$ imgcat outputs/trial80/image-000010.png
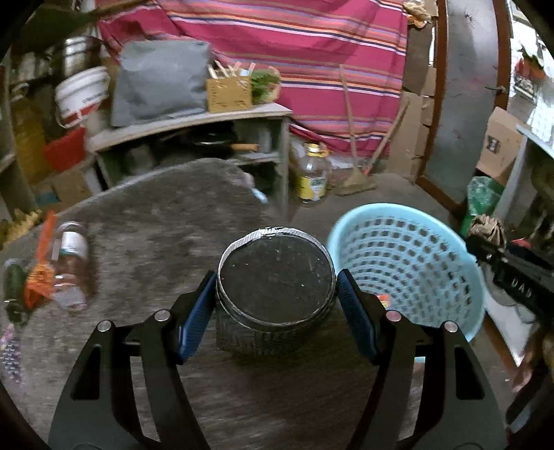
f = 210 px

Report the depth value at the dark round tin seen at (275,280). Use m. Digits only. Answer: 0.095
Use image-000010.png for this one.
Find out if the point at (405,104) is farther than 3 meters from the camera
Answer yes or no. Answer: no
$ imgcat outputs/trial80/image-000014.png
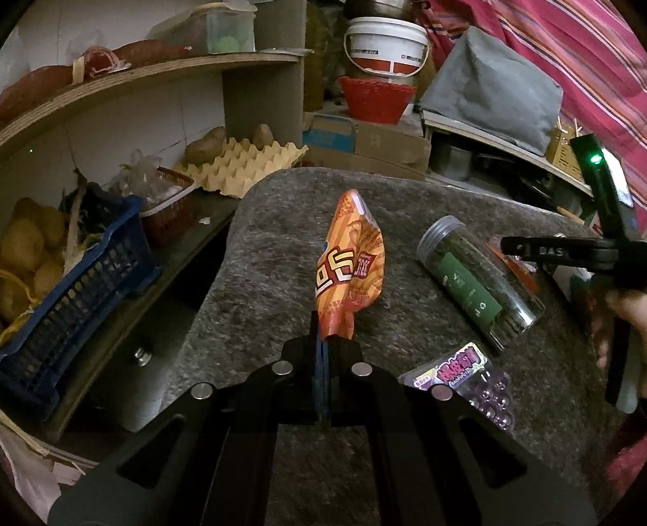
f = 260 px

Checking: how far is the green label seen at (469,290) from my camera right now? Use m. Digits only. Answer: 0.188
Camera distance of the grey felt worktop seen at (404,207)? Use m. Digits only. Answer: 0.315
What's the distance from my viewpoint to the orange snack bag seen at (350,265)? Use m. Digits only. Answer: 0.113
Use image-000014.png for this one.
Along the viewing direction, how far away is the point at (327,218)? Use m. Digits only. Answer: 0.293
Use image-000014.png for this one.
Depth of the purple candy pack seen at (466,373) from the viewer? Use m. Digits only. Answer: 0.156
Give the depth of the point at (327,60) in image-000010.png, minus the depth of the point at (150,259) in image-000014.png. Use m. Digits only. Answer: 0.630
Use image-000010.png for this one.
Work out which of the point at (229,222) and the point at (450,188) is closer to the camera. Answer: point at (229,222)
